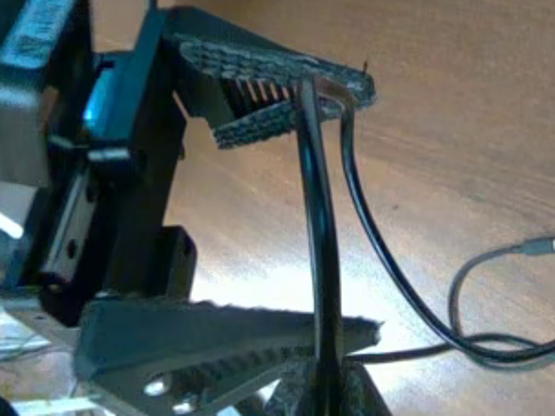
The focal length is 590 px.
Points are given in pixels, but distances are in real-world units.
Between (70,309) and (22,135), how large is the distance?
0.200 ft

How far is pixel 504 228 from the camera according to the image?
18.62 inches

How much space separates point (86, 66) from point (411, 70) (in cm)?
45.3

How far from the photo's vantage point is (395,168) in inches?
22.50

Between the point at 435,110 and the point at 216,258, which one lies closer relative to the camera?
the point at 435,110

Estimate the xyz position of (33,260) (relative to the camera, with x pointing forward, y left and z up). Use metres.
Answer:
(0.179, 0.069, -0.015)

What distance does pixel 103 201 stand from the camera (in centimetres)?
20.1

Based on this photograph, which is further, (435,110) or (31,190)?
(435,110)

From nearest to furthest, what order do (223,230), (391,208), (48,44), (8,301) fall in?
1. (48,44)
2. (8,301)
3. (391,208)
4. (223,230)

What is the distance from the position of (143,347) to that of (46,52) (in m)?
0.077

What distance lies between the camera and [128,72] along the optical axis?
0.210 m

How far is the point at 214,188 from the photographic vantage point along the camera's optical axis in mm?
815

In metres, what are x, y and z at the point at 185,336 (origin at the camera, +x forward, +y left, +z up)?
(0.162, 0.024, -0.034)

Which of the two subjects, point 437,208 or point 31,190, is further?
point 437,208

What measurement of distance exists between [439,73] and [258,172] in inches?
10.95

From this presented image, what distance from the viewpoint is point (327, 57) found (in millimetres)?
668

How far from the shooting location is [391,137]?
0.580 metres

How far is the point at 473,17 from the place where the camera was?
518 millimetres

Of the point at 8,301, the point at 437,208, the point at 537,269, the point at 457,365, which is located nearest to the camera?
the point at 8,301

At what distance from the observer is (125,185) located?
202mm

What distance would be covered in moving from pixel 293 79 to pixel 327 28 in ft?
1.600

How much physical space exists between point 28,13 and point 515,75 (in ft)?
1.421

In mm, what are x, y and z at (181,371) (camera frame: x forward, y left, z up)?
(170, 26, -45)
